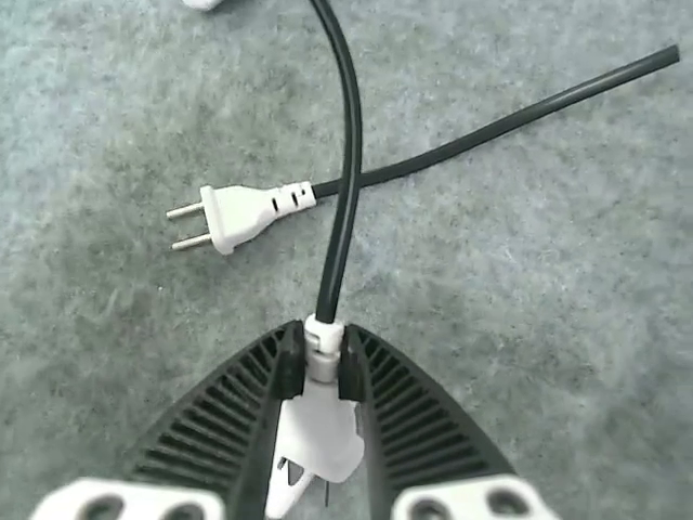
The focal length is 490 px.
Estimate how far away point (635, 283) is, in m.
0.181
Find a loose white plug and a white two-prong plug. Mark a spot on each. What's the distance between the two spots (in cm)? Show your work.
Loose white plug: at (244, 211), depth ~ 18.7 cm
White two-prong plug: at (314, 423), depth ~ 13.5 cm
Offset across the image ~ 6.9 cm
Depth offset = 18.7 - 13.5 = 5.2 cm
Straight-line distance = sqrt(offset across the image**2 + depth offset**2) = sqrt(6.9**2 + 5.2**2) = 8.6 cm
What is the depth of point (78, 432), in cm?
18.4
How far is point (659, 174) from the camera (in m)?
0.193
